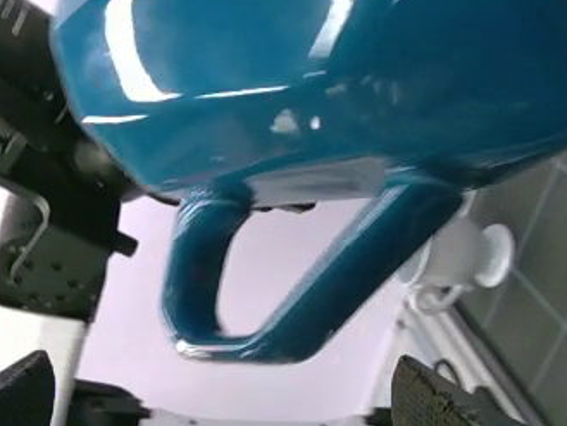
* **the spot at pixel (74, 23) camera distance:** 13 cm.
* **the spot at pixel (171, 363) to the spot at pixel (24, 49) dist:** 65 cm.
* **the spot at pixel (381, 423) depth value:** 57 cm.
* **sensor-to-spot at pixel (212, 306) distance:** 15 cm.
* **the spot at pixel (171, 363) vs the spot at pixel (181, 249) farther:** The spot at pixel (171, 363).
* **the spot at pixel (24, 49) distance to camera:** 27 cm.
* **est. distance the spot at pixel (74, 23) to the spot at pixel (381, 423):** 50 cm.
